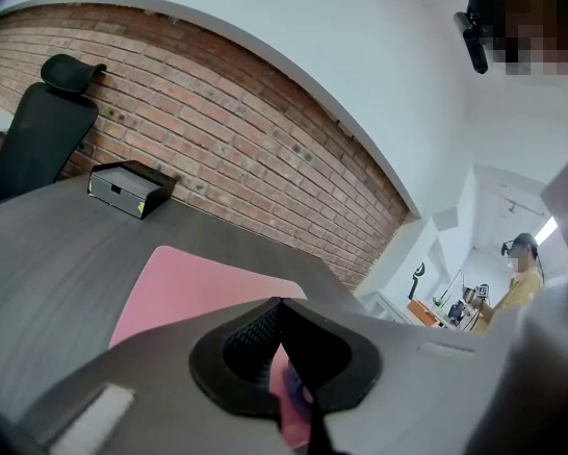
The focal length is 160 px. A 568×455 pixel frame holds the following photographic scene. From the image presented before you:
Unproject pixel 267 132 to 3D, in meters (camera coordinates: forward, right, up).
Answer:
(0.592, -0.066, 0.397)

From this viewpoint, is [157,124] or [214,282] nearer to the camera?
[214,282]

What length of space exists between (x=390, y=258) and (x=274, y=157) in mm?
1211

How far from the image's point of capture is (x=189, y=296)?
0.258 m

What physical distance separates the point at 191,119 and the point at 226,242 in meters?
0.493

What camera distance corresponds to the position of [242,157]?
1.976 feet

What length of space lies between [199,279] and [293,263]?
0.442 metres

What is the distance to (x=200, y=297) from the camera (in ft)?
0.888

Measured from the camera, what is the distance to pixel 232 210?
0.678 m

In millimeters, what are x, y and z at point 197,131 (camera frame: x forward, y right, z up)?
(500, -336, 371)

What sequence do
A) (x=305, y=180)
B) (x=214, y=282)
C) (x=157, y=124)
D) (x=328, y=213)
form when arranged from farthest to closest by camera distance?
(x=328, y=213) → (x=305, y=180) → (x=157, y=124) → (x=214, y=282)

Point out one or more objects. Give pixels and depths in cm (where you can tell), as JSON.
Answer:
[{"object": "office chair", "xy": [44, 133]}, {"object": "brick wall", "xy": [226, 118], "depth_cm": 51.6}]

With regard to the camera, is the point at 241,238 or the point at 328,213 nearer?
the point at 241,238

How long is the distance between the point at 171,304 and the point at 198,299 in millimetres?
54

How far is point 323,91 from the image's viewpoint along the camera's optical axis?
0.478 m

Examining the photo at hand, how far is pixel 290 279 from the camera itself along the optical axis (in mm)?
546

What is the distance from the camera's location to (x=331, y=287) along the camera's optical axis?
66.4 centimetres

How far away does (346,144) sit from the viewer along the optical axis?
0.729 meters
